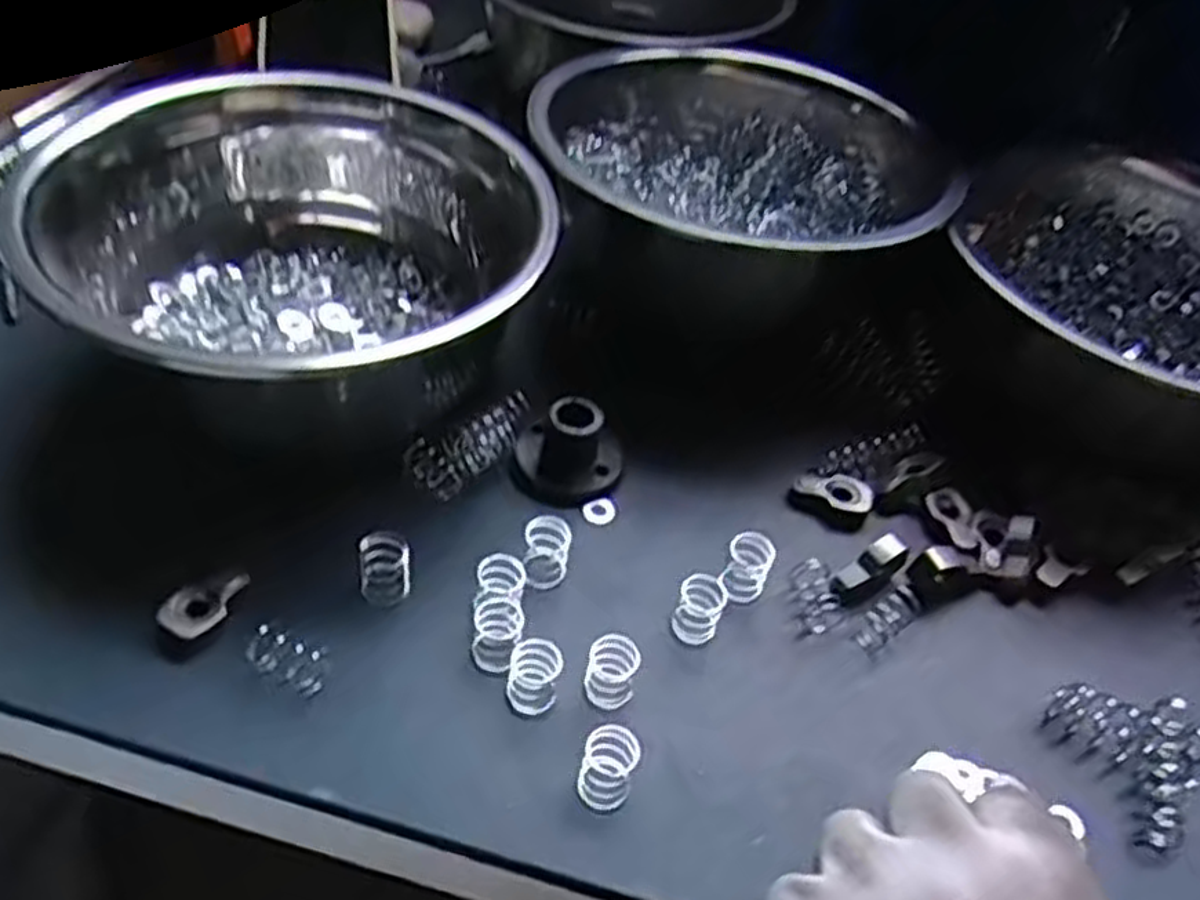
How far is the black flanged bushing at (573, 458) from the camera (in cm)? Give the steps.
Edges: (511, 453), (623, 453)
True span ≈ 4.1 cm
Apparent span = 623 - 511 = 112 px
Focal length ≈ 980 px
Depth = focal length * true span / apparent span = 980 * 4.1 / 112 = 35.9 cm
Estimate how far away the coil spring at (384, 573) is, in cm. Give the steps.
Edges: (384, 531), (384, 606)
True span ≈ 2.5 cm
Apparent span = 606 - 531 = 75 px
Depth = focal length * true span / apparent span = 980 * 2.5 / 75 = 32.7 cm
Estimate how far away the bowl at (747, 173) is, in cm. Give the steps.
Edges: (557, 187), (968, 187)
True span ≈ 18.2 cm
Apparent span = 968 - 557 = 411 px
Depth = focal length * true span / apparent span = 980 * 18.2 / 411 = 43.4 cm
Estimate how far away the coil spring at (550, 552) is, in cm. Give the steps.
Edges: (548, 515), (547, 590)
True span ≈ 2.6 cm
Apparent span = sqrt((548 - 547)^2 + (590 - 515)^2) = 75 px
Depth = focal length * true span / apparent span = 980 * 2.6 / 75 = 34.0 cm
